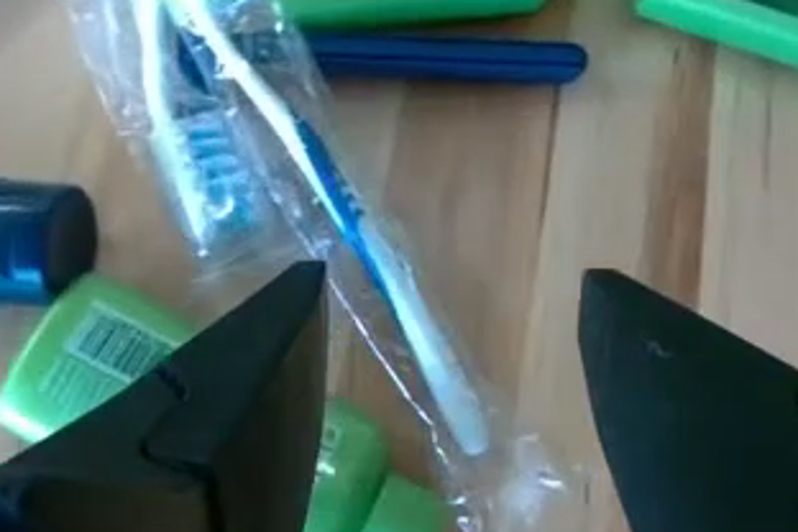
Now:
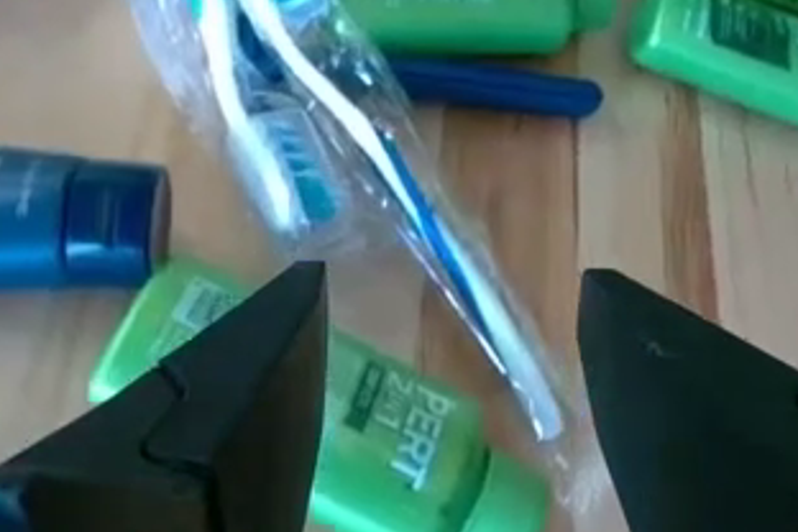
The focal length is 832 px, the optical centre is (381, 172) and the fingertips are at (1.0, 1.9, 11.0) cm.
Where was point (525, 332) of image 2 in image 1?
[451, 340]
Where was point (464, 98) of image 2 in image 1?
[422, 74]
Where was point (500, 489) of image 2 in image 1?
[386, 517]
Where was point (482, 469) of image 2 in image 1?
[371, 497]
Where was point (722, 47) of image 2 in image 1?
out of view
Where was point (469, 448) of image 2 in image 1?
[357, 478]
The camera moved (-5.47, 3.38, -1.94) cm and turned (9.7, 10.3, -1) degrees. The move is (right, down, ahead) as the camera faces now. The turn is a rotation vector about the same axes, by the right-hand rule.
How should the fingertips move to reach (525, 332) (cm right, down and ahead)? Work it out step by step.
In image 1: (451, 340)
Lens distortion: small
Corrected for the turn = (451, 340) rotated by (-9.7, -10.3, 1) degrees = (296, 494)
Shift in x = 296 - 525 = -229 px
Pixels from centre = 296 - 381 = -85 px
Depth = (focal length * move right - pixels from centre * move ahead) / shift = (832 * (-5.47) - (-85) * (-1.94)) / (-229) = (-4551.04 - 164.9) / (-229) = -4715.94 / (-229) = 20.6 cm
Right of the camera = (x - centre x) * depth / focal length = (525 - 381) * 20.6 / 832 = 3.6 cm
Down from the camera = (y - centre y) * depth / focal length = (332 - 172) * 20.6 / 832 = 4.0 cm
Offset = (right, down, depth) - fingertips = (3.6, 4.0, 20.6) - (1.0, 1.9, 11.0) = (2.6, 2.1, 9.6) cm
If I closed now, would that point be between the fingertips? no
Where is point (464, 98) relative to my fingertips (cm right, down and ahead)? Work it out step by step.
In image 1: (422, 74)
Lens distortion: small
Corrected for the turn = (422, 74) rotated by (-9.7, -10.3, 1) degrees = (272, 215)
Shift in x = 272 - 464 = -192 px
Pixels from centre = 272 - 381 = -109 px
Depth = (focal length * move right - pixels from centre * move ahead) / shift = (832 * (-5.47) - (-109) * (-1.94)) / (-192) = (-4551.04 - 211.46) / (-192) = -4762.5 / (-192) = 24.8 cm
Right of the camera = (x - centre x) * depth / focal length = (464 - 381) * 24.8 / 832 = 2.5 cm
Down from the camera = (y - centre y) * depth / focal length = (98 - 172) * 24.8 / 832 = -2.2 cm
Offset = (right, down, depth) - fingertips = (2.5, -2.2, 24.8) - (1.0, 1.9, 11.0) = (1.5, -4.1, 13.8) cm
If I closed now, would that point be between the fingertips? no
